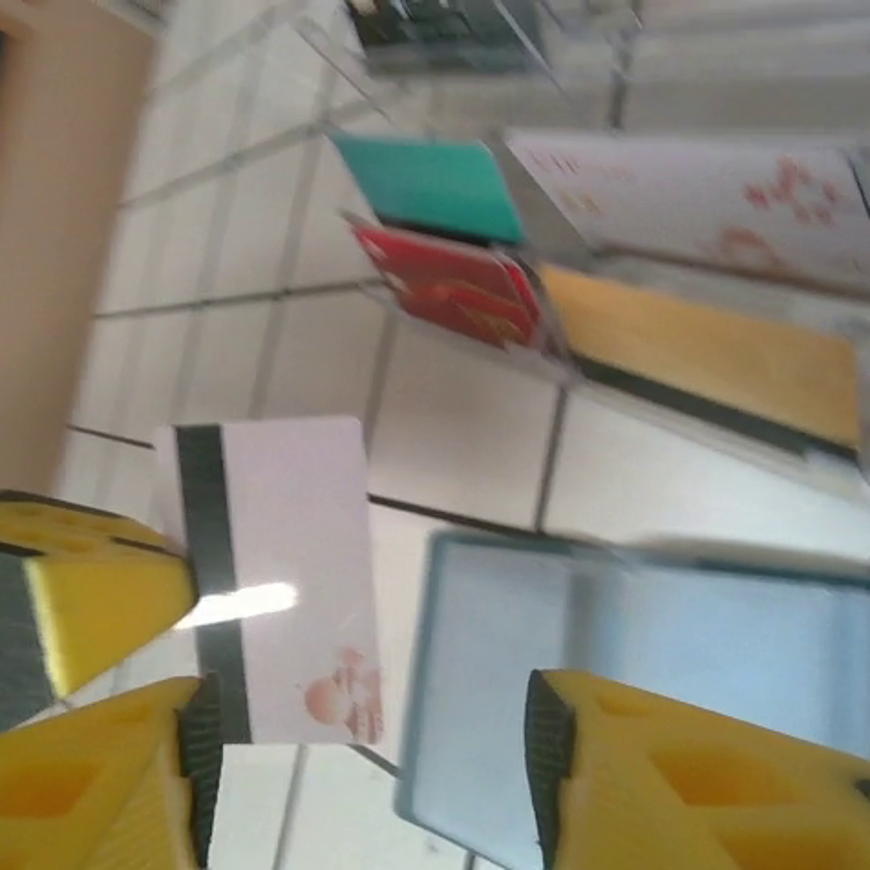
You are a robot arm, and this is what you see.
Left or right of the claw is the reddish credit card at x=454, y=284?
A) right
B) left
A) right
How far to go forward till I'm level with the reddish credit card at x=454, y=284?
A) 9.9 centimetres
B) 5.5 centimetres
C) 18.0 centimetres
C) 18.0 centimetres
